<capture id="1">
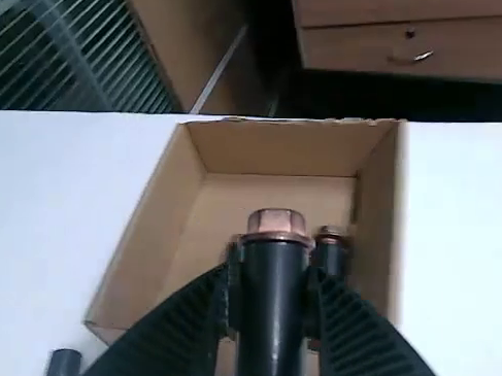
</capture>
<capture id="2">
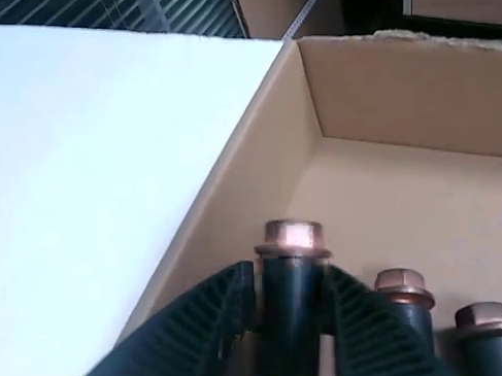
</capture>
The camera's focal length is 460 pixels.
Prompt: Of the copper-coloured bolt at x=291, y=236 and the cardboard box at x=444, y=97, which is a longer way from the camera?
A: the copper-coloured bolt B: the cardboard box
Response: B

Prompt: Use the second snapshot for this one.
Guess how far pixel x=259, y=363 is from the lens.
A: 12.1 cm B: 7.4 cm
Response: A

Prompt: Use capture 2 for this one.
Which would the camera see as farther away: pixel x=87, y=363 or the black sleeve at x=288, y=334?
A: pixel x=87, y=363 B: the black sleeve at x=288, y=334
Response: A

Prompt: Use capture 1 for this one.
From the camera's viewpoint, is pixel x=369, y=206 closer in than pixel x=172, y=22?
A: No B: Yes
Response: B

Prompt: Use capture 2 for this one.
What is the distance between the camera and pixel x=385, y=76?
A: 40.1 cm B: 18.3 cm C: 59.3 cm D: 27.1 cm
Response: B

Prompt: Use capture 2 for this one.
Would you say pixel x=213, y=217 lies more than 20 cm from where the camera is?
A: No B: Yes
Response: A

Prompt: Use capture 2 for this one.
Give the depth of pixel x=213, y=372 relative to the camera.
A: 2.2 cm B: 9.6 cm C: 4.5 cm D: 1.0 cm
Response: B

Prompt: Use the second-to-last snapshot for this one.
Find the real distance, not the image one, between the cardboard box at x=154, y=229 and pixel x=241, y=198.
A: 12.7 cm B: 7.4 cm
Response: B

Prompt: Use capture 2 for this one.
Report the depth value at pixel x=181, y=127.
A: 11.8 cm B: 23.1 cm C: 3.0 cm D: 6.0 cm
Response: B

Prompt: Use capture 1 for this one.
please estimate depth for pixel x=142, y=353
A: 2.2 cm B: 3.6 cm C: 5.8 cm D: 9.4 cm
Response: D

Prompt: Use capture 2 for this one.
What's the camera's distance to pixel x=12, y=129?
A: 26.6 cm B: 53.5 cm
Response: A

